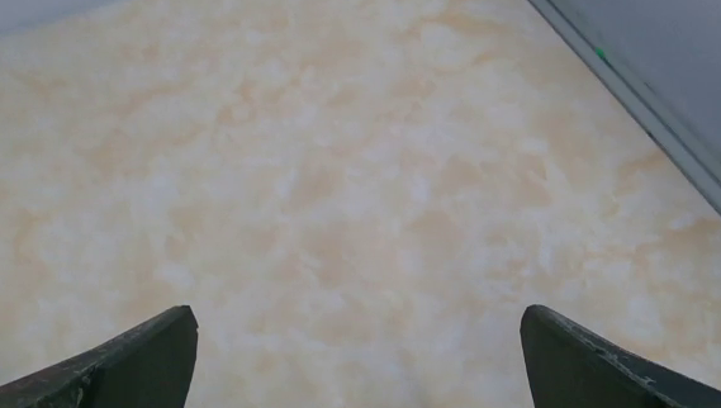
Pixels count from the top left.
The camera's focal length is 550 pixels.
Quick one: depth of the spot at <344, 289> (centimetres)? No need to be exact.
30 cm

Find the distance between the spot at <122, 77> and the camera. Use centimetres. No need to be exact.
43 cm

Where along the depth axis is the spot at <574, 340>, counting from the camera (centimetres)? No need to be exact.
11 cm

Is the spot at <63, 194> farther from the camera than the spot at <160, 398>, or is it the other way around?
The spot at <63, 194>

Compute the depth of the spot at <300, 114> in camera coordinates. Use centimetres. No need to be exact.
38 cm

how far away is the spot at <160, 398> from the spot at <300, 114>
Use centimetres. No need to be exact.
28 cm

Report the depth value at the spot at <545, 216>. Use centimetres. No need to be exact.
31 cm

